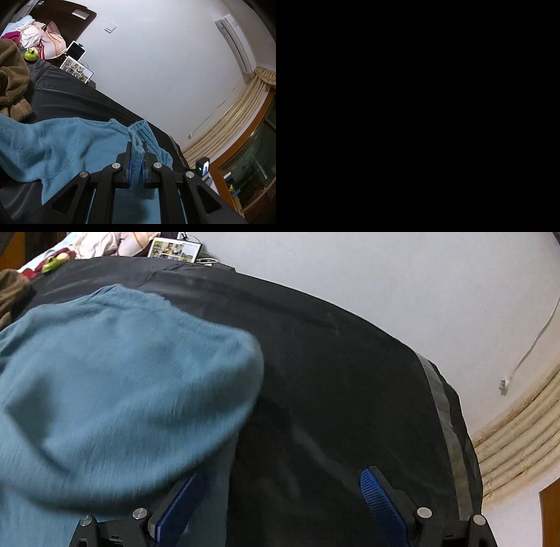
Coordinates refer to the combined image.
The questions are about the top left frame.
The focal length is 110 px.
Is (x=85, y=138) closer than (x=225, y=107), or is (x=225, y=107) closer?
(x=85, y=138)

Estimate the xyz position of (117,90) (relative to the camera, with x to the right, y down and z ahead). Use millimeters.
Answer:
(-184, -263, 1022)

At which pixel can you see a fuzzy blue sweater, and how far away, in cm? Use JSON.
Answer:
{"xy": [57, 143], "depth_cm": 16.4}

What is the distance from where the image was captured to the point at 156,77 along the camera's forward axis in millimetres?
953

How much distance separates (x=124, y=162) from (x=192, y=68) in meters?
1.122

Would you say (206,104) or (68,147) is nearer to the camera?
(68,147)

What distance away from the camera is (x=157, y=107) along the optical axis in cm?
108.9

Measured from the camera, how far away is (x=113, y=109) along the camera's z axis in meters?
0.469

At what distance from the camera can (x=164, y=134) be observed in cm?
72.7

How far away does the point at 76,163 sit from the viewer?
16.7 centimetres

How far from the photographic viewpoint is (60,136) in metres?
0.182

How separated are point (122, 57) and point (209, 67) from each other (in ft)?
3.023

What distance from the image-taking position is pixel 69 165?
15.6 centimetres

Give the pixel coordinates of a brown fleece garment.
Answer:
(12, 77)

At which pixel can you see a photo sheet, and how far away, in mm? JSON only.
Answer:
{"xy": [76, 69], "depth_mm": 673}

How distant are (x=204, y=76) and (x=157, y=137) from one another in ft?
2.863

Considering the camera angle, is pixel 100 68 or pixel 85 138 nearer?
pixel 85 138

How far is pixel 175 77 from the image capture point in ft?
3.077

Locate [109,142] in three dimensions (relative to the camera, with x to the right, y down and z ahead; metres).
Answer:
(-0.078, 0.075, 0.295)

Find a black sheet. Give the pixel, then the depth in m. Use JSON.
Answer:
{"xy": [72, 101], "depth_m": 0.306}

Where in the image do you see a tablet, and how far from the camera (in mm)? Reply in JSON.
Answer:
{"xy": [76, 50], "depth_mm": 678}

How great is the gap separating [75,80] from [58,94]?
156 millimetres

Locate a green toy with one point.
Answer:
[31,55]
